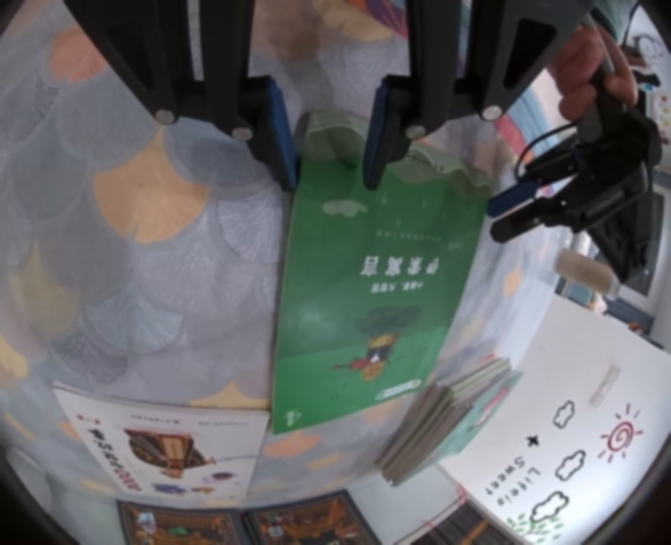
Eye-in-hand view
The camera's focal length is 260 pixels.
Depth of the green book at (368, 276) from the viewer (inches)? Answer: 6.3 inches
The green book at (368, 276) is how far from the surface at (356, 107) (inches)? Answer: 3.9 inches
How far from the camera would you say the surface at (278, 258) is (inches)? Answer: 5.1 inches
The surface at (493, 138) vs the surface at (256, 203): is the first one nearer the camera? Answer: No
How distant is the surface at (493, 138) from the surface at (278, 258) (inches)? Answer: 8.0 inches
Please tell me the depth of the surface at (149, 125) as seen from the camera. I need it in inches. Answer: 3.2 inches
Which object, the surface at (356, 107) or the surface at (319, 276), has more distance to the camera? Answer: The surface at (319, 276)
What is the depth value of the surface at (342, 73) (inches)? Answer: 4.5 inches
